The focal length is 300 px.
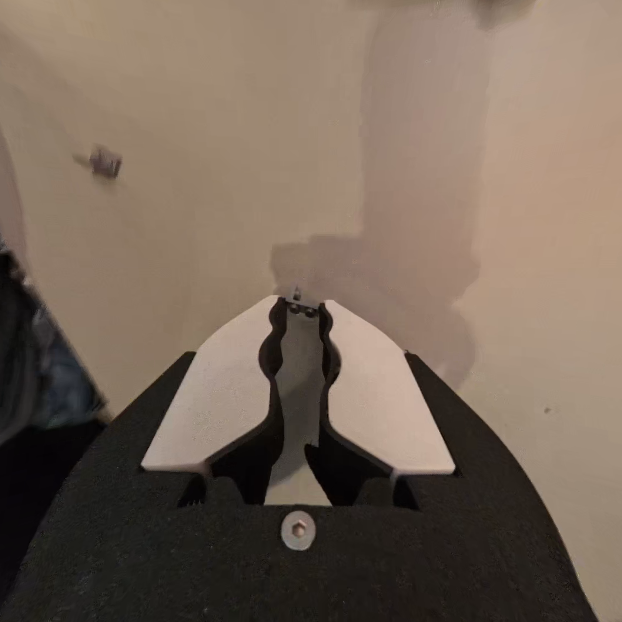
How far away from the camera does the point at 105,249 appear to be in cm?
18.0

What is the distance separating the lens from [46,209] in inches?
7.11

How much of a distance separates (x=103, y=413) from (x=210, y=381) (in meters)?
0.34

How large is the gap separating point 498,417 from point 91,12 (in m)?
0.29

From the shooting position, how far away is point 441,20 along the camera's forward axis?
0.12 metres

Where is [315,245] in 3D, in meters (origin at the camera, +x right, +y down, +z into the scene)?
(0.002, -0.033, 0.155)

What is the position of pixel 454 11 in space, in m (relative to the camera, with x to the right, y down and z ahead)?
(0.055, -0.116, 0.123)

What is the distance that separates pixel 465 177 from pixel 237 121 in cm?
10.9

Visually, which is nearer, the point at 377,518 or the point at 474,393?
the point at 377,518

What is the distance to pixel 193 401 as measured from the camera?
75mm

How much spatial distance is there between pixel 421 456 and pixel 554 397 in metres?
0.13

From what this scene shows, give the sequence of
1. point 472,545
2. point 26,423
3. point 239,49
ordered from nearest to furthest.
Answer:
point 472,545
point 239,49
point 26,423

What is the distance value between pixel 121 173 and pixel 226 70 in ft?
0.26

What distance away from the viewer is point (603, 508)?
6.24 inches

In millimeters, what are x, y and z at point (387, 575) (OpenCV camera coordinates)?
(11, 40, 43)

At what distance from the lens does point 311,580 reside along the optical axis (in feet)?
0.14

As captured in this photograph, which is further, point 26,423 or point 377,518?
point 26,423

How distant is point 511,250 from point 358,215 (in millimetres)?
70

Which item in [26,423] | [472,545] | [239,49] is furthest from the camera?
[26,423]

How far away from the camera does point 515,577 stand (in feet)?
0.14

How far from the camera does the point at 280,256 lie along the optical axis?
160 millimetres

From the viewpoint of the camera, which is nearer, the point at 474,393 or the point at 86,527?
the point at 86,527

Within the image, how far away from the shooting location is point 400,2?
0.413ft
